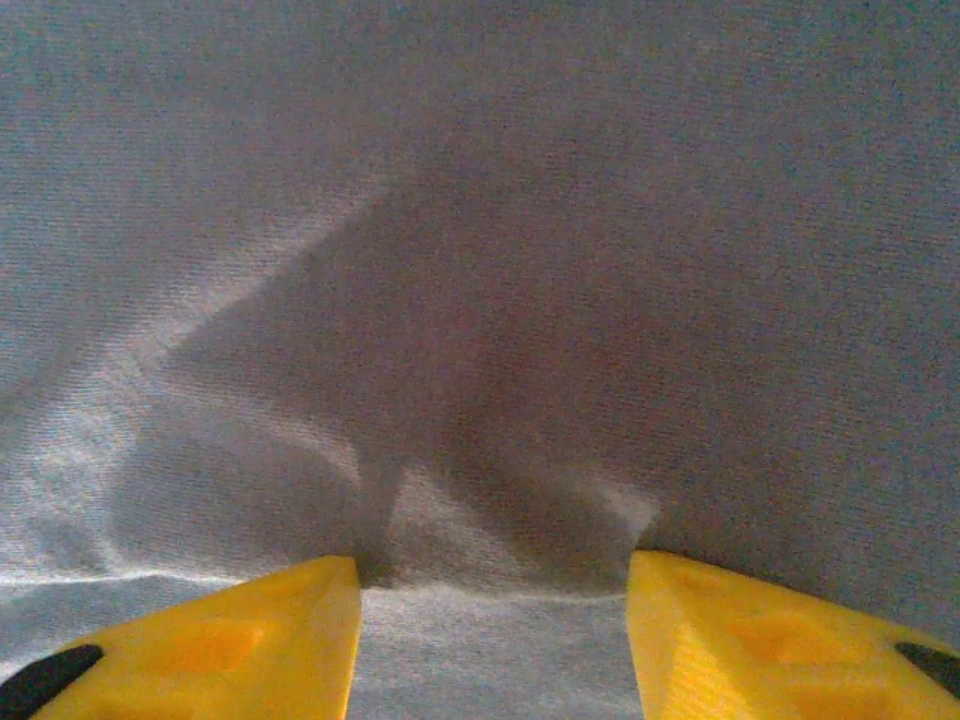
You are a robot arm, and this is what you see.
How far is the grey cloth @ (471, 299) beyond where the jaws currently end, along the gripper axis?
2.1 centimetres in the pointing direction.
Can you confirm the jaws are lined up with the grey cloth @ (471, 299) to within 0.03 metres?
No
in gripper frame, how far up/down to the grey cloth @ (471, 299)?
You'd move 4.0 centimetres up.
